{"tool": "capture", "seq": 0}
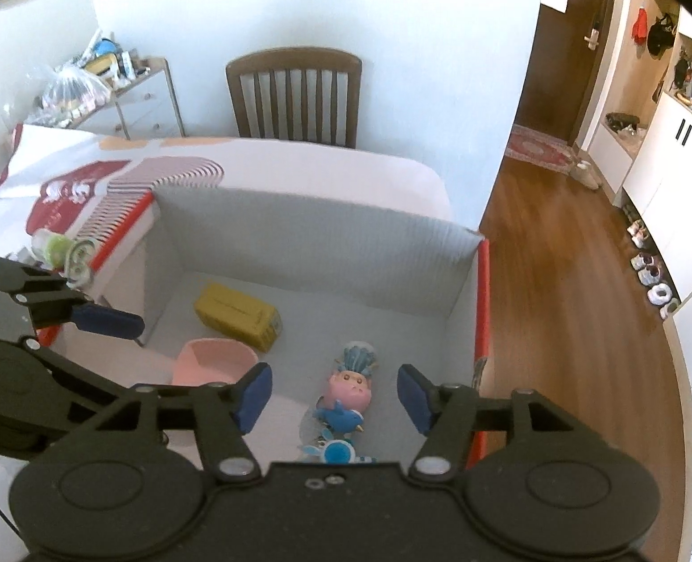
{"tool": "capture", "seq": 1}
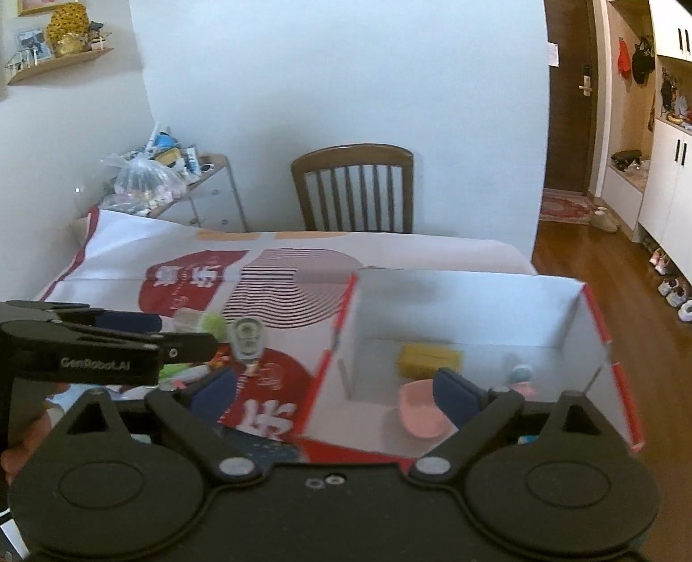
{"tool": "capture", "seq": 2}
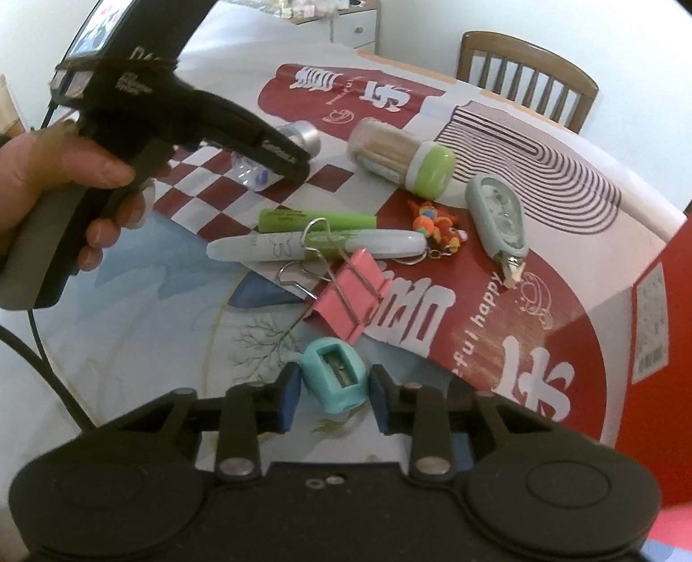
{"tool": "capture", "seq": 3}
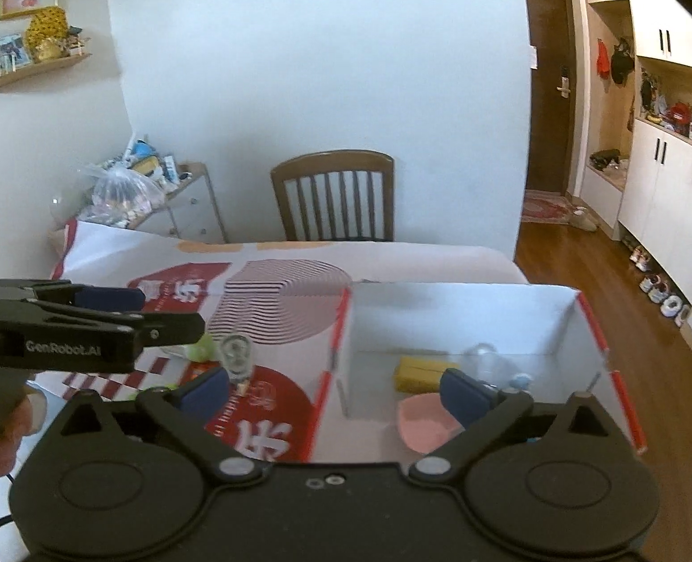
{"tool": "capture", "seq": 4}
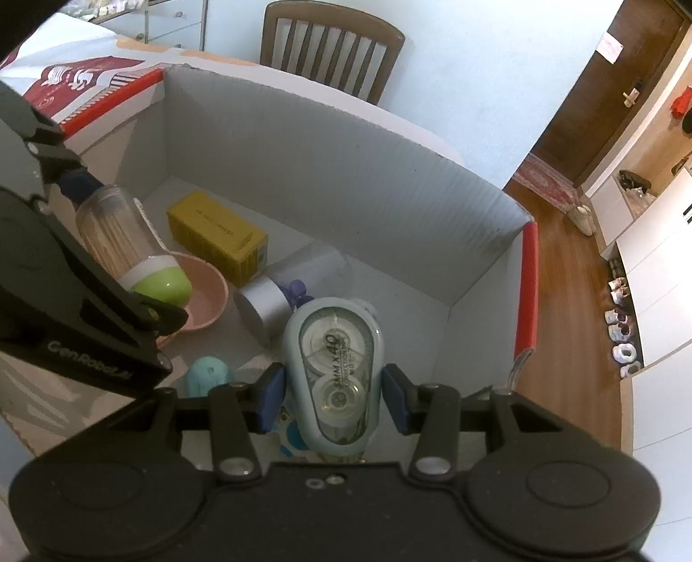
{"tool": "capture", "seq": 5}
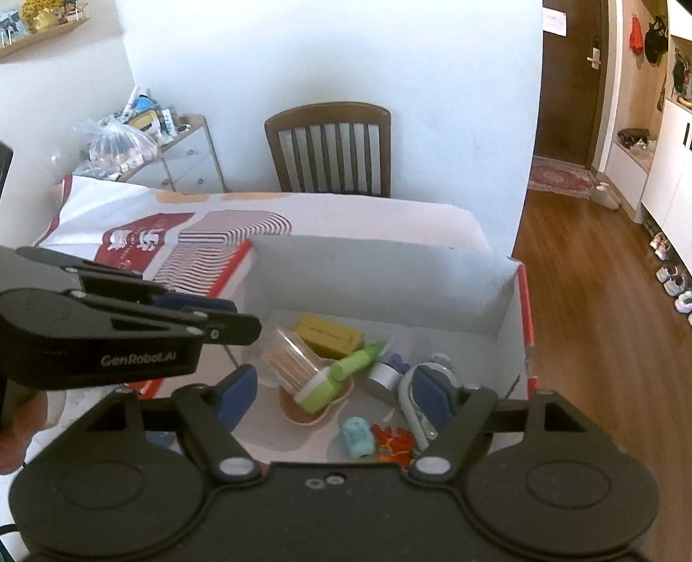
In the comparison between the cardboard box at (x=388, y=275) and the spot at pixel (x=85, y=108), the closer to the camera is the cardboard box at (x=388, y=275).
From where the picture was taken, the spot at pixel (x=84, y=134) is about eighty-one centimetres away.
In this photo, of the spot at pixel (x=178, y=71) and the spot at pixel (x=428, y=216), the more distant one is the spot at pixel (x=178, y=71).
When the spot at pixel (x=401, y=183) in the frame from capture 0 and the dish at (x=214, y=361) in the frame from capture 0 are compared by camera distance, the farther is the spot at pixel (x=401, y=183) in the frame from capture 0.
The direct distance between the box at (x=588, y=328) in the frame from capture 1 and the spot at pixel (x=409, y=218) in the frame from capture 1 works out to one hundred two centimetres.
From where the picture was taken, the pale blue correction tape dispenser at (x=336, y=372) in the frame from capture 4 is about fourteen centimetres away.
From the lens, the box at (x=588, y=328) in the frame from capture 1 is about twenty-eight centimetres away.
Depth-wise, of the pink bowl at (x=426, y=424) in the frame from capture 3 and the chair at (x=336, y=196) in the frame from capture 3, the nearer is the pink bowl.
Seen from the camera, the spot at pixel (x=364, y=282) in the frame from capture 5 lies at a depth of thirty-four centimetres.
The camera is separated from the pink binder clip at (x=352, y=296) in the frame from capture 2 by eighteen centimetres.
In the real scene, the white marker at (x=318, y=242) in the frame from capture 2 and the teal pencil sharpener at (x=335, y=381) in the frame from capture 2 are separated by ten centimetres, point to point.
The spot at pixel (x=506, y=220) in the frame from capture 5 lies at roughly one hundred twenty-four centimetres from the camera.
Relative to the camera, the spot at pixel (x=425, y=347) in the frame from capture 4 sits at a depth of twenty-three centimetres.
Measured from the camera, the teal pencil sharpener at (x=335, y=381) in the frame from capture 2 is thirteen centimetres away.
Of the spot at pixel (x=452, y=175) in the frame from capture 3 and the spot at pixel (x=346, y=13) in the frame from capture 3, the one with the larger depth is the spot at pixel (x=452, y=175) in the frame from capture 3.
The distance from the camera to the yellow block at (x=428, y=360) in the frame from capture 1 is thirty-five centimetres.
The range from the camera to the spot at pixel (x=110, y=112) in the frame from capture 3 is one hundred centimetres.
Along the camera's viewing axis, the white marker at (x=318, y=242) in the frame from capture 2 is twenty centimetres out.
